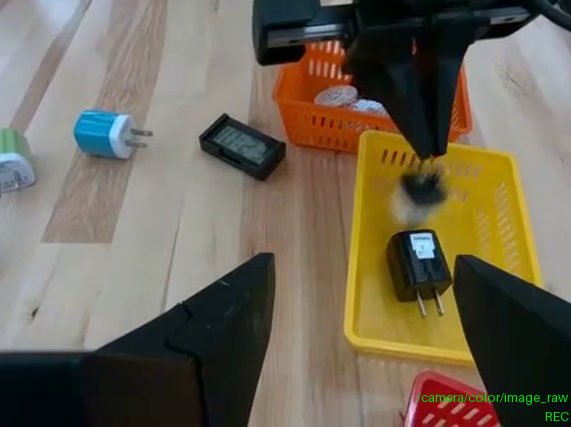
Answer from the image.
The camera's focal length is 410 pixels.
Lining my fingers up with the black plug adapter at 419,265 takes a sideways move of forty-seven millimetres to the right.
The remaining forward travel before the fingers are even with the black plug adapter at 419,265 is one hundred thirty-five millimetres.
